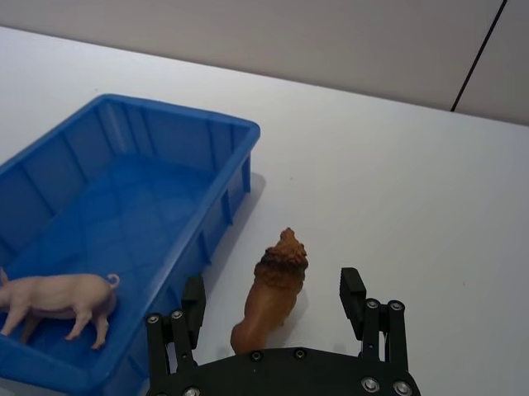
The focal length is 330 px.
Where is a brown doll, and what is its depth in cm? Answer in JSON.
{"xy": [273, 292], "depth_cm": 20.4}
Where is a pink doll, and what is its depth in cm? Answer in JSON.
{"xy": [57, 299], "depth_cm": 22.0}
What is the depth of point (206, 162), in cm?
35.1
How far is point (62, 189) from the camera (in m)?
0.306
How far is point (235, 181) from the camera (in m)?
0.290
